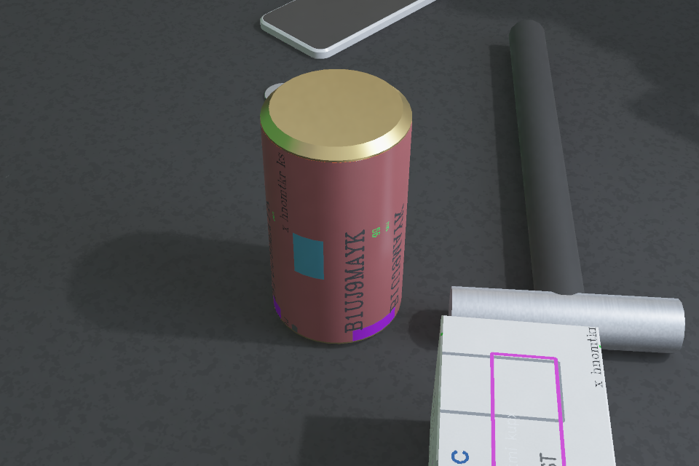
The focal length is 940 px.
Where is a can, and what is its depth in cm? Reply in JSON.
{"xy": [336, 202], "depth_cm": 40.0}
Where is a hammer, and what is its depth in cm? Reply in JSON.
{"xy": [558, 231], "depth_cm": 49.1}
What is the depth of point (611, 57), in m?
0.662
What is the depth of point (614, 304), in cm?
45.2
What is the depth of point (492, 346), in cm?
37.2
